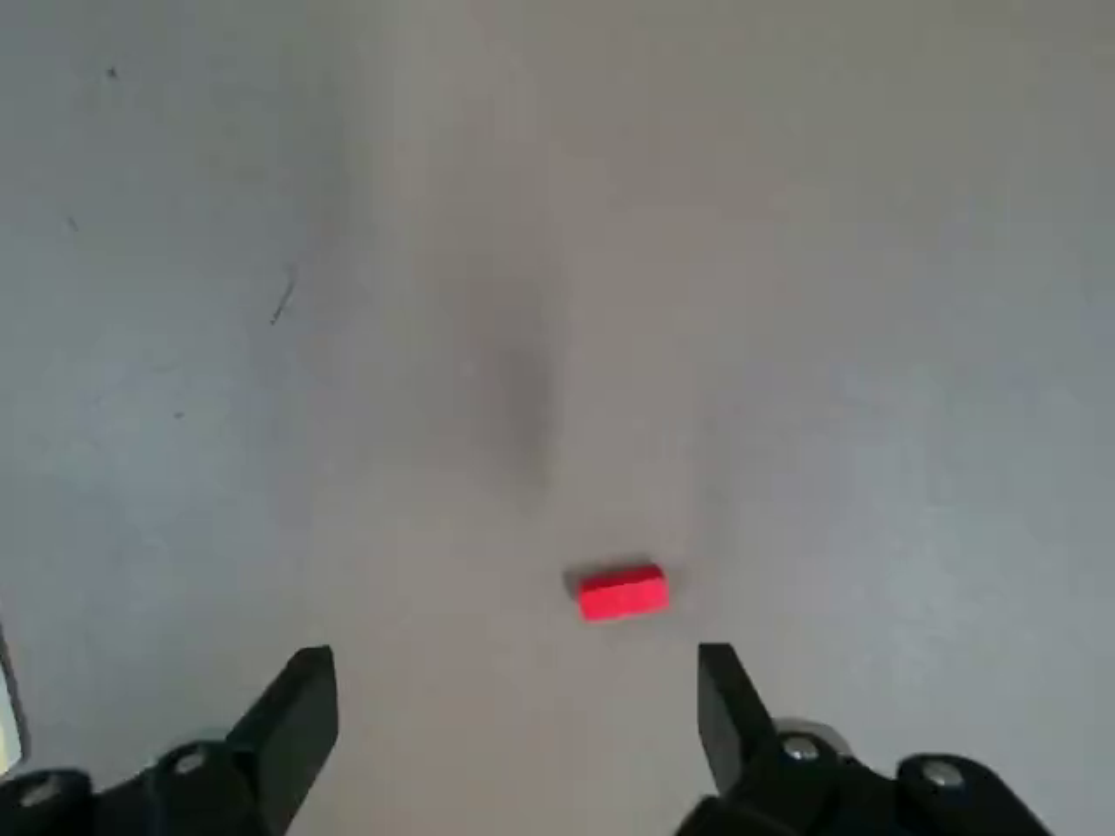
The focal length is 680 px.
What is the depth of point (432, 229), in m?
0.236
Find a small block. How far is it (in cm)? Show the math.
Pixel: (626, 593)
Edge pixels: (577, 601), (668, 584)
Span in the image = √((668 − 577)² + (601 − 584)²) = 93 px
Real span ≈ 3.3 cm
Distance from the camera = focal length × real span / span in the image = 680 × 3.3 / 93 = 24.1 cm
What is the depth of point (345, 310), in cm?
24.3
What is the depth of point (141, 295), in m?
0.248
